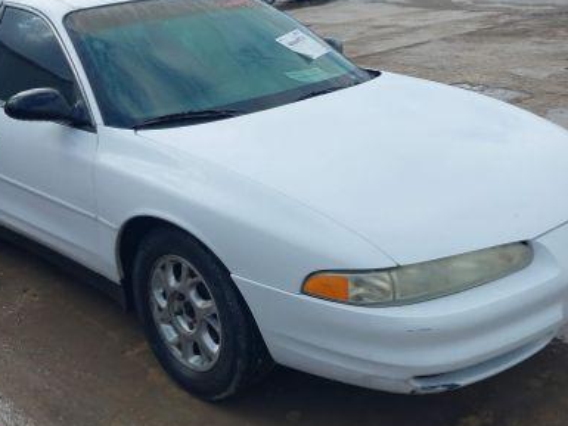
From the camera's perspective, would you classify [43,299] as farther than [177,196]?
Yes

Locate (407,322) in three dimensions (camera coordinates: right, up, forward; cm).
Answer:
(39, -34, 249)

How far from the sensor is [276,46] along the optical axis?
3937mm

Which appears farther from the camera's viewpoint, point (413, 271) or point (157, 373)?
point (157, 373)

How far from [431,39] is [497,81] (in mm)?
3950

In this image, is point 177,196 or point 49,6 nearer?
point 177,196

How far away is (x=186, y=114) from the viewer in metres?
3.31

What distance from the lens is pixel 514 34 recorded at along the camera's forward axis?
12597mm

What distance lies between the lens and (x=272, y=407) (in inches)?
123

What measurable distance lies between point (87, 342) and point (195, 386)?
78 centimetres

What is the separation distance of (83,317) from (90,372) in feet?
1.73

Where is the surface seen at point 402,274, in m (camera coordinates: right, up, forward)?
(0.37, -0.20, 2.53)

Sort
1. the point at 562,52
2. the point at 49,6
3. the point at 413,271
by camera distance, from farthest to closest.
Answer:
the point at 562,52 > the point at 49,6 > the point at 413,271

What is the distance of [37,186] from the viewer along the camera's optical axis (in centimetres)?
363

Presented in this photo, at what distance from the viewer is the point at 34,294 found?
416cm

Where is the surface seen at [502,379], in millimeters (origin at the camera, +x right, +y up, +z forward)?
(884, -675, 3256)

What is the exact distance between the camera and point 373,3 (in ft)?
64.9

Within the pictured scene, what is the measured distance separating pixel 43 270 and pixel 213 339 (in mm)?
1800

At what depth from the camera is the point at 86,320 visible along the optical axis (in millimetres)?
3857

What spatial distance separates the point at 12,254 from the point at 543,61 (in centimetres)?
763

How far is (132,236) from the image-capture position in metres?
3.22

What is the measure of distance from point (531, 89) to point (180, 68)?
19.1 feet

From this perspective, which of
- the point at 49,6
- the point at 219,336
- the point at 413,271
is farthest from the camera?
the point at 49,6
